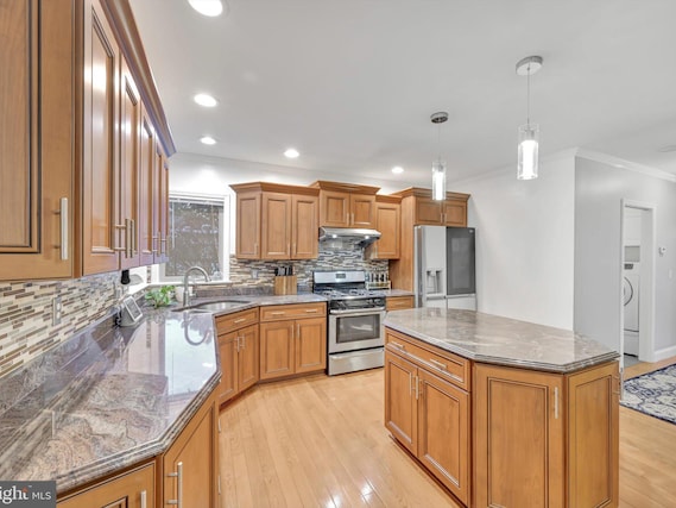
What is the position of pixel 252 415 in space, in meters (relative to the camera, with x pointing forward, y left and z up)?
(2.70, 0.73, -1.39)

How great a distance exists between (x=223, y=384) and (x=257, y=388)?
59 cm

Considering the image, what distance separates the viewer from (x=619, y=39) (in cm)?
155

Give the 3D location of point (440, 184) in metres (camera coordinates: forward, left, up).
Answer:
(2.23, -0.76, 0.51)

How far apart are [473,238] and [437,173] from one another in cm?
253

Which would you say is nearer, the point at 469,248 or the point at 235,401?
the point at 235,401

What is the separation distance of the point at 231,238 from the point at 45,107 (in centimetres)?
307

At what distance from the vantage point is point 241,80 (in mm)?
2083

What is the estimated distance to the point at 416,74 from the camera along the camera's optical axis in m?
1.93

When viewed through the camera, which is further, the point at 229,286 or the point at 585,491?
the point at 229,286

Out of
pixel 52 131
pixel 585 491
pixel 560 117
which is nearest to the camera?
pixel 52 131

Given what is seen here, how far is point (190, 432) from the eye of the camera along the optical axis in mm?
1085

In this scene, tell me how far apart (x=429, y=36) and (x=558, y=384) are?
1.82m

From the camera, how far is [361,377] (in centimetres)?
351

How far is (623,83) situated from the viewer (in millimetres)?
1954

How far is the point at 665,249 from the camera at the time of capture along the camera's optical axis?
397cm

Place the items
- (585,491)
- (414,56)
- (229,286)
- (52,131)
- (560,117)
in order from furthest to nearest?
(229,286)
(560,117)
(414,56)
(585,491)
(52,131)

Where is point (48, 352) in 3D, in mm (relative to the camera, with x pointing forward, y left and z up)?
(1385, 1230, -421)

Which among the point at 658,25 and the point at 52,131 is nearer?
the point at 52,131

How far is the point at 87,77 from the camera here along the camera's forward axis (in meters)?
0.93

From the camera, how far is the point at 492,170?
13.4ft

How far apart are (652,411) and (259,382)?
147 inches

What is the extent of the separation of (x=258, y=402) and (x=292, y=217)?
6.60 feet
